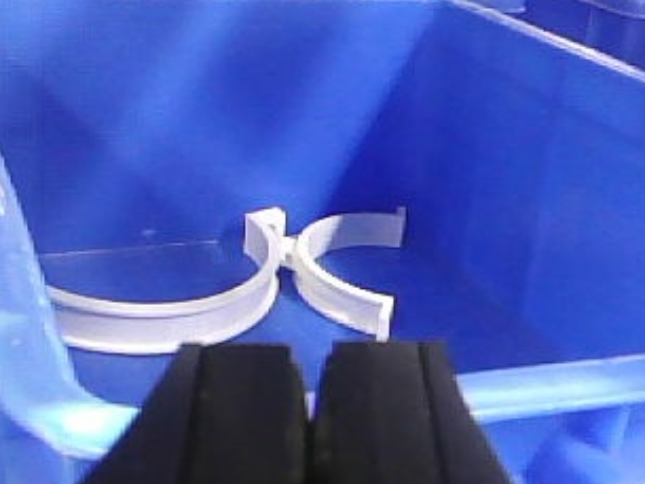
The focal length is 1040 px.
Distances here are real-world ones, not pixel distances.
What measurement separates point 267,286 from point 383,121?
0.434 ft

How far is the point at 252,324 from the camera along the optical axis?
570mm

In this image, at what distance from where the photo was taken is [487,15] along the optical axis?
1.971ft

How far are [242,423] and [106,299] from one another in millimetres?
480

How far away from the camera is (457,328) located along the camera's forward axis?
57.5 cm

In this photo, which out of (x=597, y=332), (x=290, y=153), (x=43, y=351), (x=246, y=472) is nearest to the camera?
(x=246, y=472)

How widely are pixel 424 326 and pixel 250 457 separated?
1.564 feet

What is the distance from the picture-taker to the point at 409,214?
2.163 ft

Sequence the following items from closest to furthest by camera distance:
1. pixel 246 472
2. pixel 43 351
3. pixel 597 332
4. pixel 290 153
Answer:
pixel 246 472 → pixel 43 351 → pixel 597 332 → pixel 290 153

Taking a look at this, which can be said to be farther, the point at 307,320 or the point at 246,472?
the point at 307,320

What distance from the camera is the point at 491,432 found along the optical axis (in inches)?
8.87

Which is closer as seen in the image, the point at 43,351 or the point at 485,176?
the point at 43,351

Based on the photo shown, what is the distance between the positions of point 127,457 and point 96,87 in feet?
1.642

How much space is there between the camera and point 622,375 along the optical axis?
0.234 meters

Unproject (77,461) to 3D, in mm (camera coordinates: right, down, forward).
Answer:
(-46, 41, 203)

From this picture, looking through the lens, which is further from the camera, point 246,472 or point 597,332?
point 597,332

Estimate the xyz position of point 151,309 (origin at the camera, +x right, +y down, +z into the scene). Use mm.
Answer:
(-87, 34, 538)

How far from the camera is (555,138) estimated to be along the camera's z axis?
1.783 ft

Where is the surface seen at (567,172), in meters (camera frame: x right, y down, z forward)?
(0.124, -0.036, 0.535)

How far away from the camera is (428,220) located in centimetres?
65.2

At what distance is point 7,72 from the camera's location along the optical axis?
550mm

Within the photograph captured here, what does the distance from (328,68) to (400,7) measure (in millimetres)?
58

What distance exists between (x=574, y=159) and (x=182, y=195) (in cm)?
22.7
